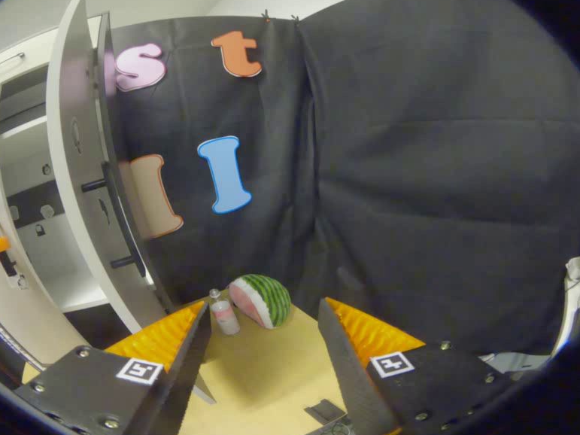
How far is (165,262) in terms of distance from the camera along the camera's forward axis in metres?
0.73

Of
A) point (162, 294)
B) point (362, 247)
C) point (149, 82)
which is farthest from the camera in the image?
point (362, 247)

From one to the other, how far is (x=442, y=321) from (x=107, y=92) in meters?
1.13

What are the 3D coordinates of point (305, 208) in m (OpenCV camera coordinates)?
(0.059, -0.041, 0.931)

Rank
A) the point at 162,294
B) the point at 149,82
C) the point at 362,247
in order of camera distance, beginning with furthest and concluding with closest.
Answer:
the point at 362,247, the point at 149,82, the point at 162,294

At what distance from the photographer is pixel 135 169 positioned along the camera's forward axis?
60.8cm

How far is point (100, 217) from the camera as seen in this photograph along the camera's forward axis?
201 mm

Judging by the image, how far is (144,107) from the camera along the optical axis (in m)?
0.58

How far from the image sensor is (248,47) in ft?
2.30

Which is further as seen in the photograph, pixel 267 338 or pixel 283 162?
pixel 283 162

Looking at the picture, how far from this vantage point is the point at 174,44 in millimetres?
573

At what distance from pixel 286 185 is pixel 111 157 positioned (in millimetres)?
611

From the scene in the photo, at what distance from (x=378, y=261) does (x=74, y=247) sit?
1005mm

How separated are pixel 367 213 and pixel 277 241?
0.36m

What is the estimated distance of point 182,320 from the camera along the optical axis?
0.11m

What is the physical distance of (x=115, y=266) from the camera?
0.610ft

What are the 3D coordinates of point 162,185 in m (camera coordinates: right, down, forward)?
(-0.394, -0.110, 0.669)

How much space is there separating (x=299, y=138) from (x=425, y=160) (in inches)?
18.18

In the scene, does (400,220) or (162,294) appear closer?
(162,294)

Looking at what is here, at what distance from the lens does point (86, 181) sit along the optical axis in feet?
0.58

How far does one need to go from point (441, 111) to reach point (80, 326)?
3.672 feet

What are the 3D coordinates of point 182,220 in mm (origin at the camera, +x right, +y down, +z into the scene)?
(-347, 15, 730)

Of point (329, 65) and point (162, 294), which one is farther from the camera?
point (329, 65)
